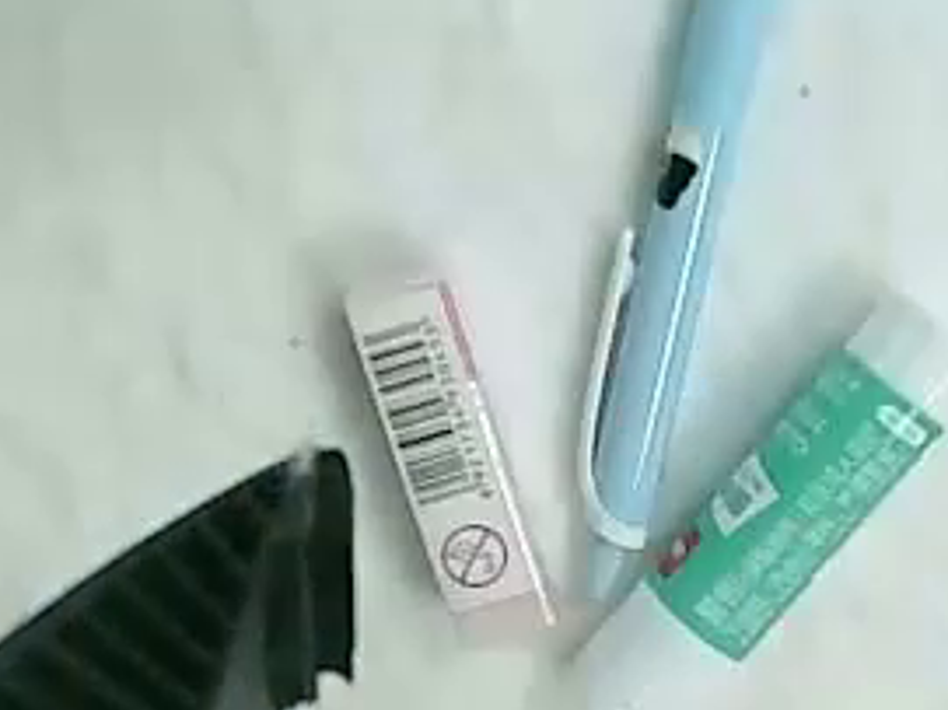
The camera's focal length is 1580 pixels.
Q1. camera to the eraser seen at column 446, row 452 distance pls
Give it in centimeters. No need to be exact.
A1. 25 cm.

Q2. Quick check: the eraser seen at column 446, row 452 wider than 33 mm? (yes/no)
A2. No.

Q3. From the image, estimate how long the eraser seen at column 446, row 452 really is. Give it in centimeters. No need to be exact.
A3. 6 cm.

